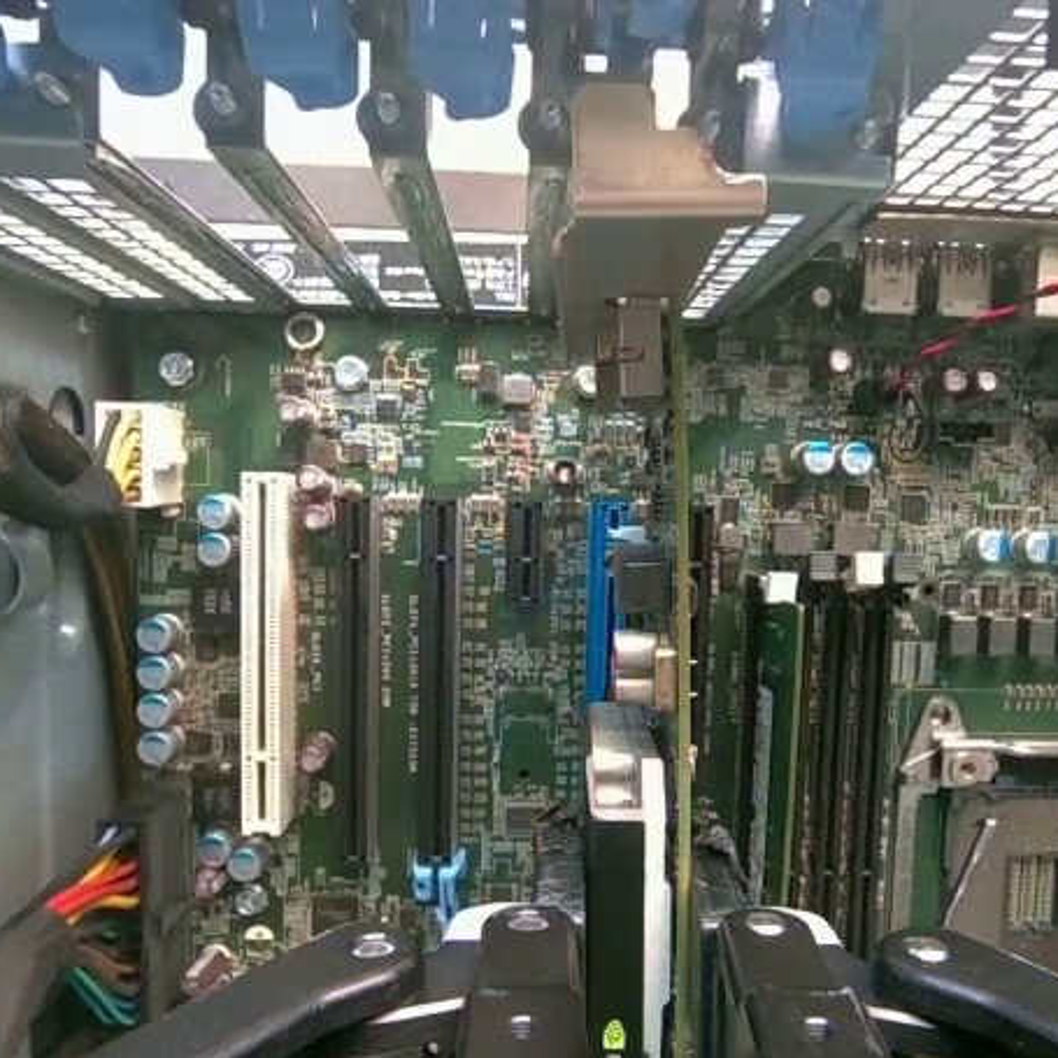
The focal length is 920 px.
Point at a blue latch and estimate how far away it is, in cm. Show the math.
Location: (294, 47)
Edges: (247, 55), (356, 55)
Apparent size = 356 - 247 = 109 px
Physical size: about 1.2 cm
Distance = focal length * physical size / apparent size = 920 * 1.2 / 109 = 10.1 cm
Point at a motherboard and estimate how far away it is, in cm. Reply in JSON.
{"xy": [470, 677], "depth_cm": 22.9}
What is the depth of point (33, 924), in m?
0.176
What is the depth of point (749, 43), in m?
0.112
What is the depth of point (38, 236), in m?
0.156
